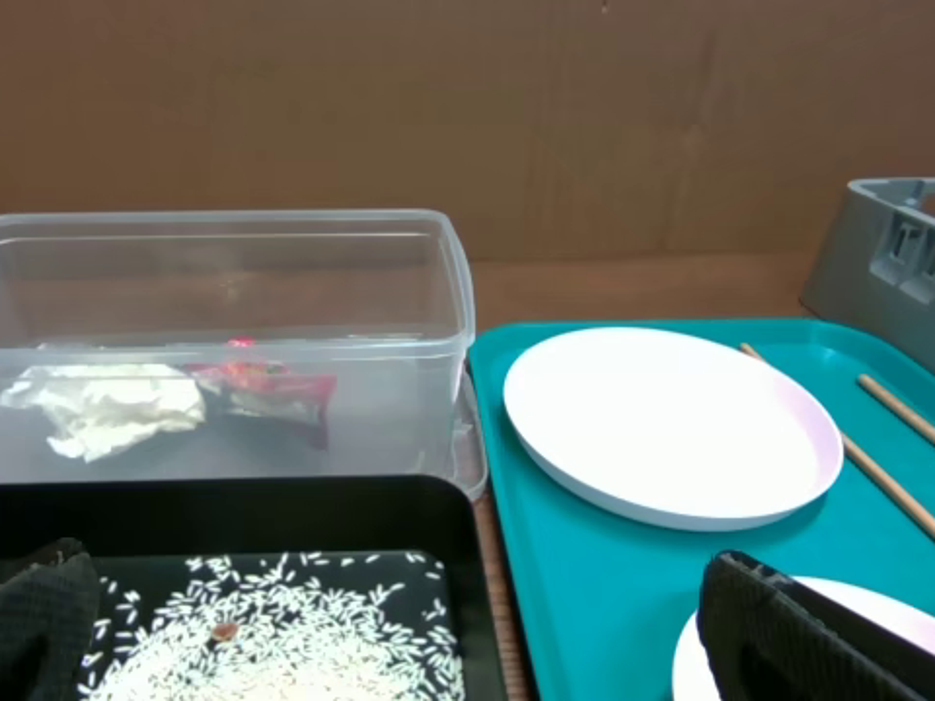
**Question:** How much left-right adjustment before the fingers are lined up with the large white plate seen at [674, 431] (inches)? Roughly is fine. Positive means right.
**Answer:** 6

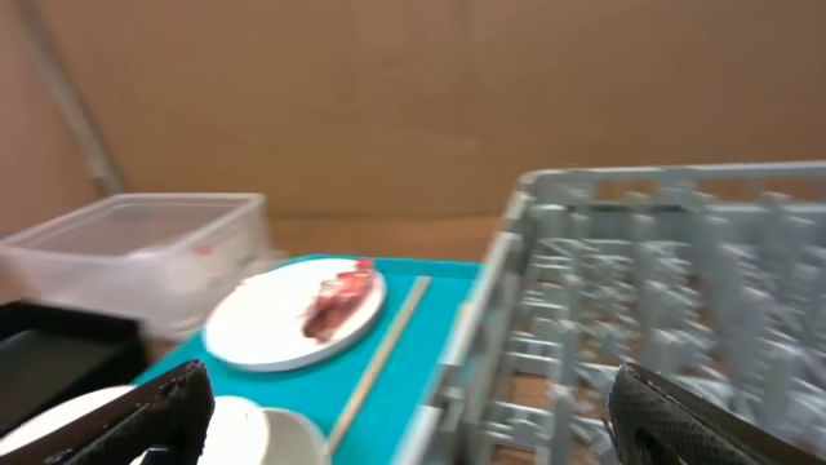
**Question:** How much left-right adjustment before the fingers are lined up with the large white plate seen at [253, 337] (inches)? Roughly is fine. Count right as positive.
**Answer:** -6

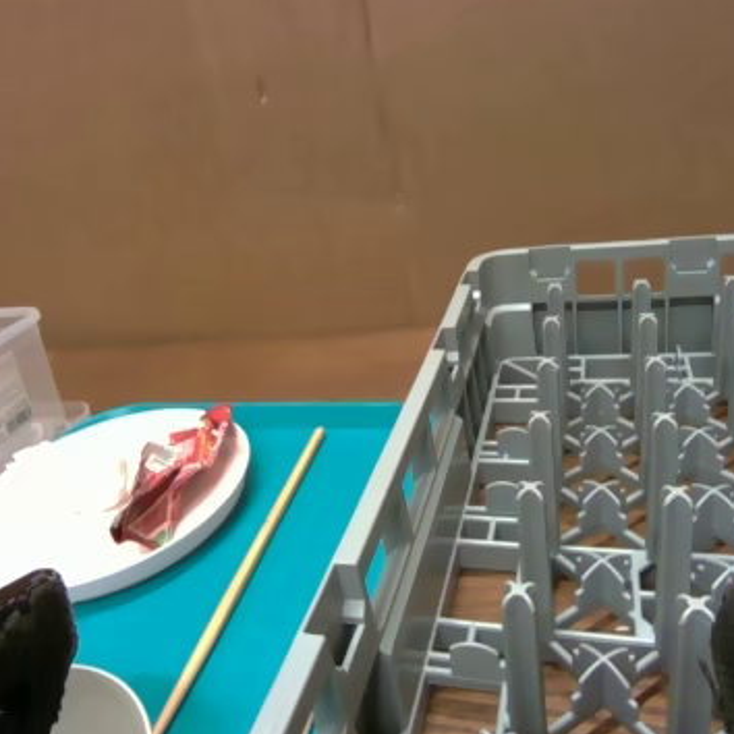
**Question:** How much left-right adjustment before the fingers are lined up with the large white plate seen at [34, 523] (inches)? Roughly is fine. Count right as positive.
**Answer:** -9

